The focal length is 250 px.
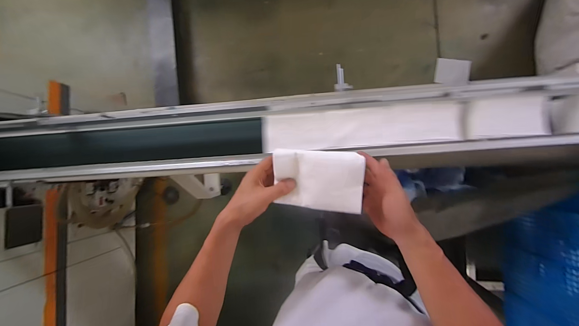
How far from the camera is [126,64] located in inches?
77.49

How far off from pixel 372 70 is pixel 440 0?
0.768 m

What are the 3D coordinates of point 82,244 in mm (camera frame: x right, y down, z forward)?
(-1022, 404, 1245)

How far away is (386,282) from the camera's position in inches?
20.19

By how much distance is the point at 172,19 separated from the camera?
65.24 inches

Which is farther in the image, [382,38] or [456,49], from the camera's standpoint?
[456,49]

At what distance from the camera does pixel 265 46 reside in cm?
155.0

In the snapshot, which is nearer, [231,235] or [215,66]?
[231,235]

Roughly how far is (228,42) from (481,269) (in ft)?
6.592

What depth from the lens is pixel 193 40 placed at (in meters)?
1.657

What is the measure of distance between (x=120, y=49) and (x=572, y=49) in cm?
283.4

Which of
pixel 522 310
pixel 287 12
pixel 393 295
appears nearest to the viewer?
pixel 393 295

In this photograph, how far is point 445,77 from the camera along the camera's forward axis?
1.516 meters

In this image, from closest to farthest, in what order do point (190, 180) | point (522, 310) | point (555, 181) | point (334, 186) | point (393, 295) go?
point (334, 186) < point (393, 295) < point (555, 181) < point (522, 310) < point (190, 180)

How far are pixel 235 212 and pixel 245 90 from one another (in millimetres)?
1329

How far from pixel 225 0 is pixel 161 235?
1644 mm

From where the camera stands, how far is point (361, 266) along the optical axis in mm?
538

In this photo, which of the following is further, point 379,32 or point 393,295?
point 379,32

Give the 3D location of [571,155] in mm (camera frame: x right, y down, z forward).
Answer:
(659, -18, 590)

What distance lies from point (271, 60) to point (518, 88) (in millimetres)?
1266

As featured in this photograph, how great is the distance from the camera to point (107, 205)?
1.357m

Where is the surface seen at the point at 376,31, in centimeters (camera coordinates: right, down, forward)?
(49.3, -74.5, 143.6)

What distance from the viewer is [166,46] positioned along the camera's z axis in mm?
1624
